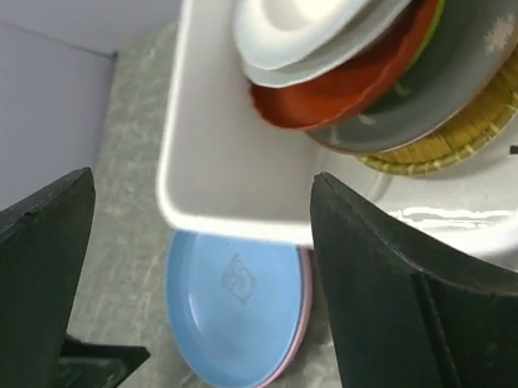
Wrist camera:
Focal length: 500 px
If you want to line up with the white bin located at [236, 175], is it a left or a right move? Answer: It's right for the white bin located at [236, 175].
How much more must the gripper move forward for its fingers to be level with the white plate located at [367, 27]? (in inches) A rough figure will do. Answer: Looks like 6 inches.
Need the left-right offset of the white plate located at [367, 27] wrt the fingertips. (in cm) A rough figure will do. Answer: Estimate: 9 centimetres to the right.
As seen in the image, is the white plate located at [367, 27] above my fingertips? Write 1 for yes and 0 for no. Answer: 1.
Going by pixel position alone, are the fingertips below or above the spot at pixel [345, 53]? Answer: The fingertips appear below the spot at pixel [345, 53] in the picture.
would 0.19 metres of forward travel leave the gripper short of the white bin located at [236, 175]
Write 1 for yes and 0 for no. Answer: 0
